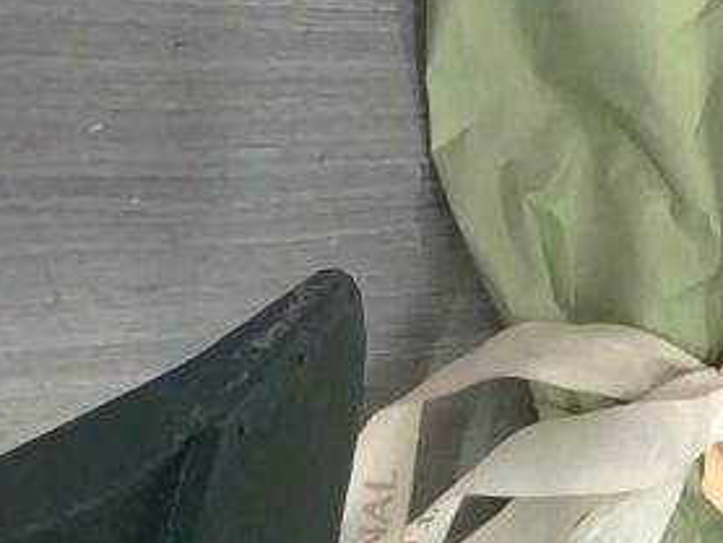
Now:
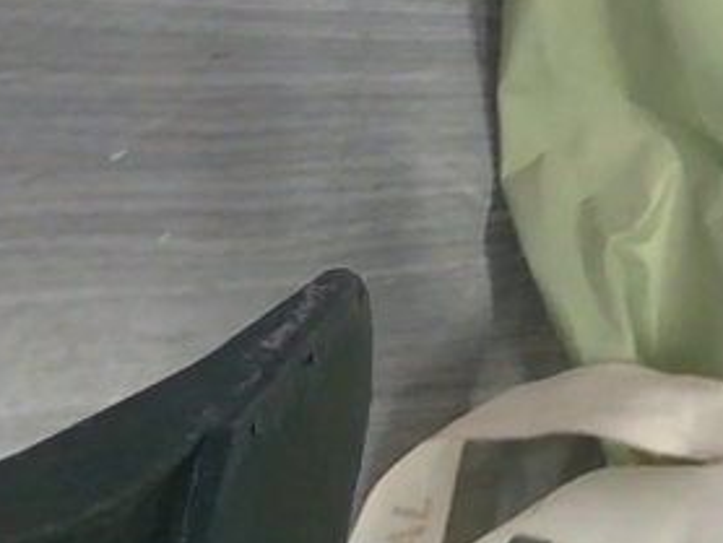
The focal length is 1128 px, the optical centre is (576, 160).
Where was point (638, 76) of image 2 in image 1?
[544, 56]
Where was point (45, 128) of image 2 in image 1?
[34, 104]
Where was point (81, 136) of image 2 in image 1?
[65, 111]
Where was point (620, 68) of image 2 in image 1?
[528, 50]
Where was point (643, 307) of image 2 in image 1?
[561, 261]
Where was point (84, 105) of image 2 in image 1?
[67, 84]
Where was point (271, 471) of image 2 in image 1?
on the gripper
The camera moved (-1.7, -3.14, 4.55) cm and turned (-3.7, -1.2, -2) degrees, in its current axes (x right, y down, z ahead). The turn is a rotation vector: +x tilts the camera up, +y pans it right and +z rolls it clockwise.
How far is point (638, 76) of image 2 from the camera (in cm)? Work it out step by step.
In image 1: (544, 56)
Lens distortion: small
Without the rotation = (544, 56) rotated by (3.7, 1.2, 2) degrees = (572, -19)
Disparity in y = -19 - 76 = -95 px
Pixels from centre = -19 - 160 = -179 px
Depth = (focal length × move down - pixels from centre × move ahead) / disparity = (1128 × (-3.14) - (-179) × 4.55) / (-95) = (-3541.92 - (-814.45)) / (-95) = -2727.47 / (-95) = 28.7 cm
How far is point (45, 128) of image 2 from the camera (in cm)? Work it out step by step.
In image 1: (34, 104)
Lens distortion: small
Without the rotation = (34, 104) rotated by (3.7, 1.2, 2) degrees = (63, 13)
Disparity in y = 13 - 128 = -115 px
Pixels from centre = 13 - 160 = -147 px
Depth = (focal length × move down - pixels from centre × move ahead) / disparity = (1128 × (-3.14) - (-147) × 4.55) / (-115) = (-3541.92 - (-668.85)) / (-115) = -2873.07 / (-115) = 25.0 cm
